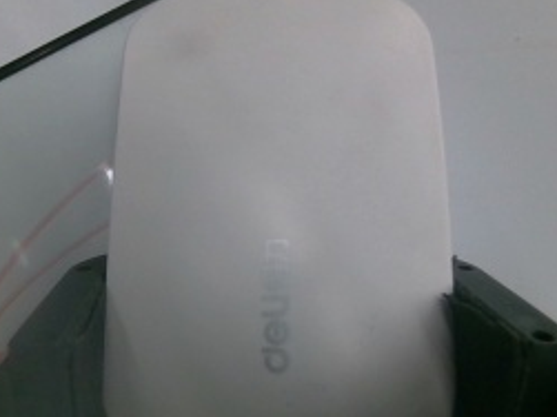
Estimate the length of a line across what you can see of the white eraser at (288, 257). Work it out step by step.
Physical size ≈ 5.7 cm
Edges: (109, 257), (449, 257)
Size in the image = 449 - 109 = 340 px
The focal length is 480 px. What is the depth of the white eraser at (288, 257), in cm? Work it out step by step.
Distance = focal length · physical size / size in the image = 480 · 5.7 / 340 = 8.0 cm
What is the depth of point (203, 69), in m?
0.091
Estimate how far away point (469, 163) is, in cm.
11.9
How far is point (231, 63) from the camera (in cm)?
9.1
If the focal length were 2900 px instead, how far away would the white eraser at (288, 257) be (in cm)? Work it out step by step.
Distance = focal length · physical size / size in the image = 2900 · 5.7 / 340 = 48.6 cm
